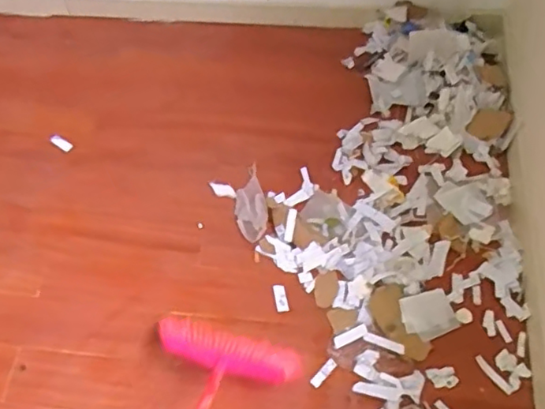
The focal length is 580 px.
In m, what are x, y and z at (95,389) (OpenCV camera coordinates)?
(-0.417, 0.436, 1.361)

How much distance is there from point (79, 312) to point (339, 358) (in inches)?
25.70

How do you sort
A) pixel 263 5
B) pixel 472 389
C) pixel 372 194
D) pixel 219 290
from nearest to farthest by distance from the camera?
pixel 472 389 → pixel 219 290 → pixel 372 194 → pixel 263 5

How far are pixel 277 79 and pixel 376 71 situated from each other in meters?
0.321

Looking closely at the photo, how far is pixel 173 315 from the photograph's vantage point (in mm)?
1448

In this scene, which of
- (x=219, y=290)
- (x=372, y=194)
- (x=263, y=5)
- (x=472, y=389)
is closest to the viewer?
(x=472, y=389)

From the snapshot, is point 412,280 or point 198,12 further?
point 198,12

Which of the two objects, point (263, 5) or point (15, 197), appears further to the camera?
point (263, 5)

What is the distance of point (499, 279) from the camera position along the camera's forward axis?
1.463 m

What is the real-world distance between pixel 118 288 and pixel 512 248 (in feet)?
3.312

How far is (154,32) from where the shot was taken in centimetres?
192.6

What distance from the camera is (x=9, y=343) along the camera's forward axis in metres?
1.408

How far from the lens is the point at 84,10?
2011 millimetres

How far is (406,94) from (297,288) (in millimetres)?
708

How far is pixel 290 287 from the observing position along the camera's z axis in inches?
58.20

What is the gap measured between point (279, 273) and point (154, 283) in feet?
1.054

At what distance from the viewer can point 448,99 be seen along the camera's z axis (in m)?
1.703

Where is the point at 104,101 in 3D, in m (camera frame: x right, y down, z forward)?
(-0.516, -0.316, 1.770)

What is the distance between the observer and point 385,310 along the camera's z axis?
1429 millimetres

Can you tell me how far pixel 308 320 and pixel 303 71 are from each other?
32.71 inches

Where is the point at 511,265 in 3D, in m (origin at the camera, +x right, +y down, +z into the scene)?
(0.596, 0.153, 1.483)

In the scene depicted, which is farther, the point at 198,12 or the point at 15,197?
the point at 198,12

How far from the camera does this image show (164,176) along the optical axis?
5.435ft
